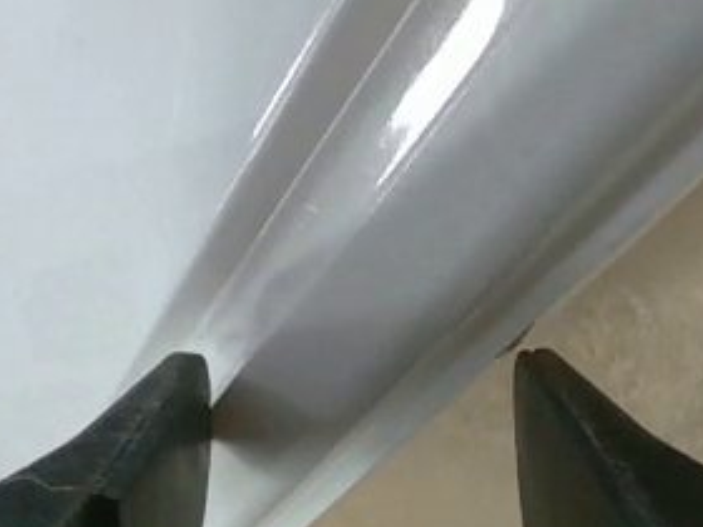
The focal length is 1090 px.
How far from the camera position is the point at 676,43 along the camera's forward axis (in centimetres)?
10.4

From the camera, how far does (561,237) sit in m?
0.12

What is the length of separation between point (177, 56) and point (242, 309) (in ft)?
0.14

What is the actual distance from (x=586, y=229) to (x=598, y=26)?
23mm

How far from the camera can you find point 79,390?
0.20 m

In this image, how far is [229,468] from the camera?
157 mm

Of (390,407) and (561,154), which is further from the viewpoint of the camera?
(390,407)

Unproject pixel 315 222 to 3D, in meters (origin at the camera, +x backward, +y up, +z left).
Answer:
(-0.138, 0.005, 0.005)

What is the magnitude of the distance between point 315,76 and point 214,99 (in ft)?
0.07

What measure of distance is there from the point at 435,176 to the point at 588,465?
3.9cm

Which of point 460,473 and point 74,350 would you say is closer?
point 74,350

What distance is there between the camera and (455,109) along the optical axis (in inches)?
4.69

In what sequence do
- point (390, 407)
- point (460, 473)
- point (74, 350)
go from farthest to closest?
point (460, 473), point (74, 350), point (390, 407)

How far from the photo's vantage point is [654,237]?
0.922ft

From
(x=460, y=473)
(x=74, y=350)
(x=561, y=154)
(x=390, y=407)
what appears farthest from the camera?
(x=460, y=473)

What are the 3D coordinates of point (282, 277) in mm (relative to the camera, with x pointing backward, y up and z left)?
(-144, -2, 9)

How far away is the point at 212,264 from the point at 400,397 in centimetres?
4.0

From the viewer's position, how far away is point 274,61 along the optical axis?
151 mm

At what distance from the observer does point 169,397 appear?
0.12 meters

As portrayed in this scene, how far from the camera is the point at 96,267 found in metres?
0.19

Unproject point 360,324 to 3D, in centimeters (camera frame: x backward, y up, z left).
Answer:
(-13.5, -0.8, -0.1)
